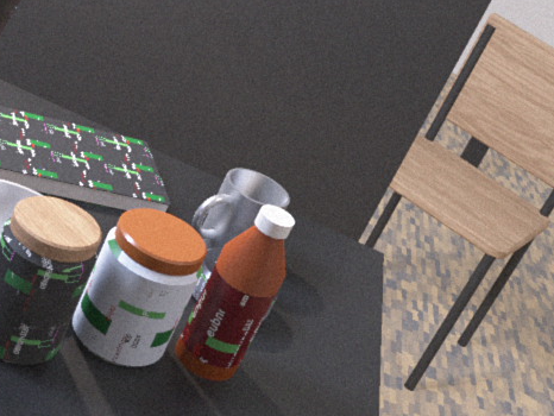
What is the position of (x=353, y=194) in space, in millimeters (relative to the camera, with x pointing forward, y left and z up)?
(1537, -108, 19)

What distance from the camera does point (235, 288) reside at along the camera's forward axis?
0.899 m

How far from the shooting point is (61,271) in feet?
2.643

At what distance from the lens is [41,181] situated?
3.531 ft

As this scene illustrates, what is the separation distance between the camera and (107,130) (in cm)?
126.7

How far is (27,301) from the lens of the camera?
814 mm

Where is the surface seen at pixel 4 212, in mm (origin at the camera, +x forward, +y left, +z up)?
(987, 249, -4)

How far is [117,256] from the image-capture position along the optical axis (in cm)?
86.5

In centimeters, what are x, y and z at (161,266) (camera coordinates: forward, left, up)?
(85.7, 9.2, -4.6)

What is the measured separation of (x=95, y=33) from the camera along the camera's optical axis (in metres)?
1.476

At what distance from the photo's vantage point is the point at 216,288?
2.985 feet

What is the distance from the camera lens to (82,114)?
1528 mm
